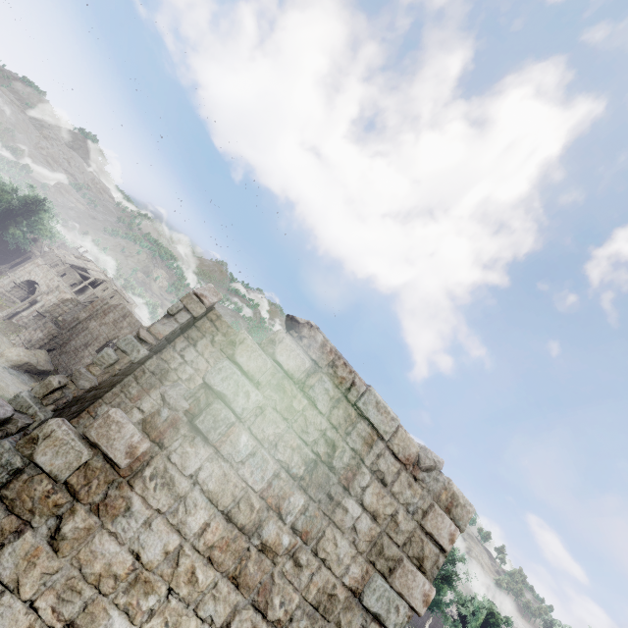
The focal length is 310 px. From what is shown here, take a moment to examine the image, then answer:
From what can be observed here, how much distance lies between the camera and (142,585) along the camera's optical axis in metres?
3.34

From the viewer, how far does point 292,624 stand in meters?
3.79

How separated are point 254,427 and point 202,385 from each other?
0.85 m

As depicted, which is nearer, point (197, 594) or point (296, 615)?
point (197, 594)

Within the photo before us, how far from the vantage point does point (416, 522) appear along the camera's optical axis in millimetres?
4594

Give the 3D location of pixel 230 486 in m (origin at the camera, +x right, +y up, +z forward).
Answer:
(-1.01, -2.08, 3.79)

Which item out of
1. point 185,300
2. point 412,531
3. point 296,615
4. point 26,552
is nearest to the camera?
point 26,552

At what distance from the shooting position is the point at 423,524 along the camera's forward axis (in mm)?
4562

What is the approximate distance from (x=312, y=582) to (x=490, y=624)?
2031 inches

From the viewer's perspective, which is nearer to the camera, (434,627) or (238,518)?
(238,518)

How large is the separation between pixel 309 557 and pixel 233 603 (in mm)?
981

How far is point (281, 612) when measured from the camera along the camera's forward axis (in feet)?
12.4

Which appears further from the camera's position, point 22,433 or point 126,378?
point 126,378

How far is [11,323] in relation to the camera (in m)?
35.8

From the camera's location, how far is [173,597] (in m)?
3.42

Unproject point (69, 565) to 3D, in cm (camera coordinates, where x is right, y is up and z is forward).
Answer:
(-246, -253, 316)

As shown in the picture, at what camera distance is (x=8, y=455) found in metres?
3.04

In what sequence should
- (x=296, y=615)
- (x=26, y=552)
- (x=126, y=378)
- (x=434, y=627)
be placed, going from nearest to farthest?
(x=26, y=552), (x=296, y=615), (x=126, y=378), (x=434, y=627)

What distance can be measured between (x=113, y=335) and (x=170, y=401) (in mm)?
40123

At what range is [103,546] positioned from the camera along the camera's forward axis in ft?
10.8

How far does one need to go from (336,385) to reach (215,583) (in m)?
2.67

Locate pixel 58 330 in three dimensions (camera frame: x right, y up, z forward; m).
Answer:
(-28.64, -1.81, 35.19)

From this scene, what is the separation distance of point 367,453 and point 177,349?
21.3ft
